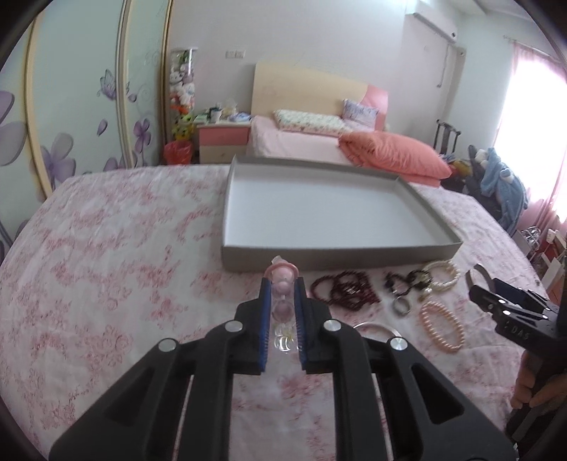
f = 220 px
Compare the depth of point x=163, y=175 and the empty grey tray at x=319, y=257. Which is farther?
point x=163, y=175

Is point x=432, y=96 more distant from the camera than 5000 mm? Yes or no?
no

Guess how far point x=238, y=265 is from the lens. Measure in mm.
about 194 mm

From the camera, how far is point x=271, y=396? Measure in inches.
about 4.7 in

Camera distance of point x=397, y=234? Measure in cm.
about 28.3 cm

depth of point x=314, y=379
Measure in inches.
about 5.2 in

